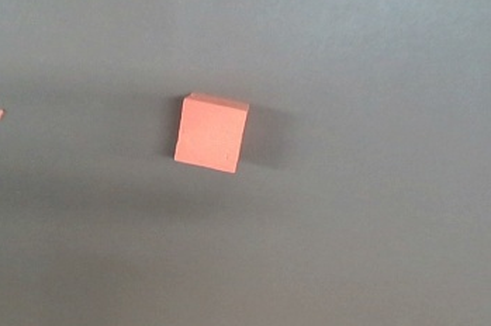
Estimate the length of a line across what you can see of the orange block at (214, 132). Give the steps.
True size ≈ 5.8 cm
Edge pixels: (180, 125), (240, 138)
Apparent size = √((240 - 180)² + (138 - 125)²) = 61 px
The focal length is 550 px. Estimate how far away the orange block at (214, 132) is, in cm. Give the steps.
Distance = focal length · true size / apparent size = 550 · 5.8 / 61 = 52.3 cm
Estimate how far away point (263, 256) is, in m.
0.610
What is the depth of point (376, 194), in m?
0.583
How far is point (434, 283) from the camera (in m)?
0.611
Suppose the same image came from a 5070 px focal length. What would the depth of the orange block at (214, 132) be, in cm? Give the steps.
Distance = focal length · true size / apparent size = 5070 · 5.8 / 61 = 482.1 cm
